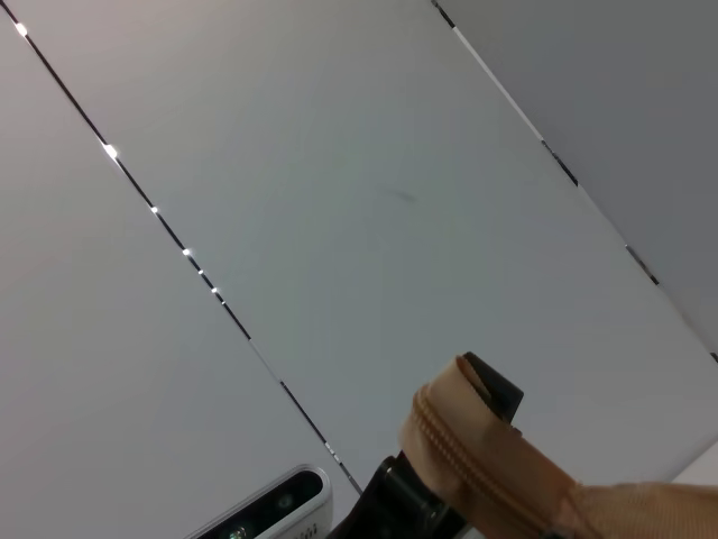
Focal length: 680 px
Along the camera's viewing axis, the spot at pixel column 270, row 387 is 74.1 cm out.
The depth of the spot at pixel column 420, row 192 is 78.1 cm.
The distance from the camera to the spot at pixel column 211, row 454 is 72.7 cm.
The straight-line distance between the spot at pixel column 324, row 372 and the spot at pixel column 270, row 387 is 6.1 cm.
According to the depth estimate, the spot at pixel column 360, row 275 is 76.4 cm from the camera.
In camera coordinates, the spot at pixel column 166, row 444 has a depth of 72.7 cm.
